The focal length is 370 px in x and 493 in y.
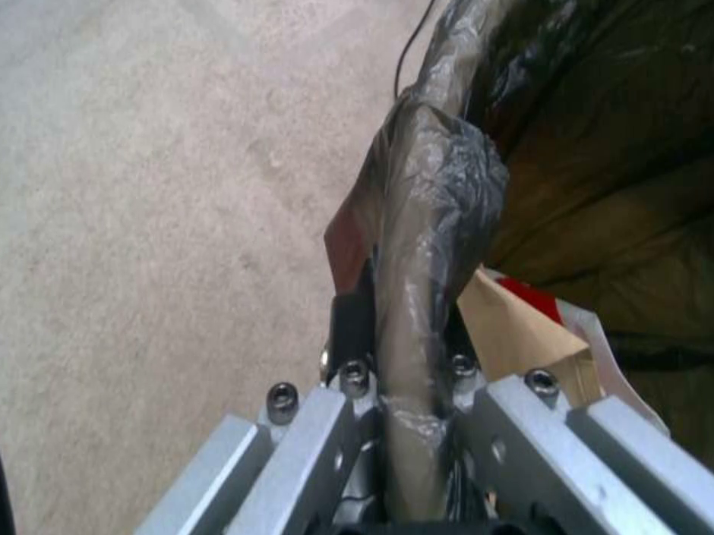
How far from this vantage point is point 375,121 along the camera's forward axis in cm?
65.3

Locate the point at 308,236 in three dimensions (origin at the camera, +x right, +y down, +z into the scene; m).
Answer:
(-0.072, -0.035, 0.550)

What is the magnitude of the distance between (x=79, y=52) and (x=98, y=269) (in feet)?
1.670

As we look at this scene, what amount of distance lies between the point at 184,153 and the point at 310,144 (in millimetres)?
222

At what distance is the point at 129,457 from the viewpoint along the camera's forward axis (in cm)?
42.2

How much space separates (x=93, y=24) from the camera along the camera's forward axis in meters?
0.863

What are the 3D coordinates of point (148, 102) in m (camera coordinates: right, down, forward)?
(-0.406, -0.241, 0.713)

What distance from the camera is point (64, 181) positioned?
0.629 metres

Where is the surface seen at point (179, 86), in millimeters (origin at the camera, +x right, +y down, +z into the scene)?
(-353, -271, 730)

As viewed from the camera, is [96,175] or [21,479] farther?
[96,175]

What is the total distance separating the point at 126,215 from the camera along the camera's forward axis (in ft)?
1.917

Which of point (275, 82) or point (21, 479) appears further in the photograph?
point (275, 82)

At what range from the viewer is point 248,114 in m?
0.680

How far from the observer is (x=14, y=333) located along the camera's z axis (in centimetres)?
50.0

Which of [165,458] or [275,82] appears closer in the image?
[165,458]

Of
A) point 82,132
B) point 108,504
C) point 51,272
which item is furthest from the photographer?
point 82,132

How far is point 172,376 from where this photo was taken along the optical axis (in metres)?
0.463

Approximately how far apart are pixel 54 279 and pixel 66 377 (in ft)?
0.449

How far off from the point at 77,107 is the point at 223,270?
476 mm

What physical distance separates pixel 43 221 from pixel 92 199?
0.249ft

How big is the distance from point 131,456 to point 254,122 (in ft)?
1.453

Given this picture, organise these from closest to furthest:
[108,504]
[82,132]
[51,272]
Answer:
[108,504] < [51,272] < [82,132]

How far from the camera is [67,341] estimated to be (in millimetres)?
491
